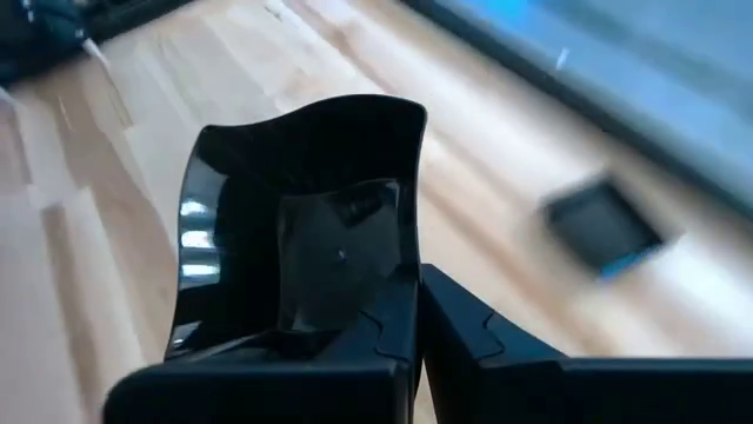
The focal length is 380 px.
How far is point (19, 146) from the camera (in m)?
0.384
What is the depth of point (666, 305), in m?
0.228
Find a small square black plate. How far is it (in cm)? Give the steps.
Position in the image: (597, 223)
Endpoints: (571, 193), (633, 263)
Size in pixels = √((633 - 571)² + (263 - 193)²) = 94 px
Real size ≈ 5.9 cm
Depth = focal length × real size / size in pixels = 380 × 5.9 / 94 = 23.9 cm
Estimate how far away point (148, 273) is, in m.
0.286
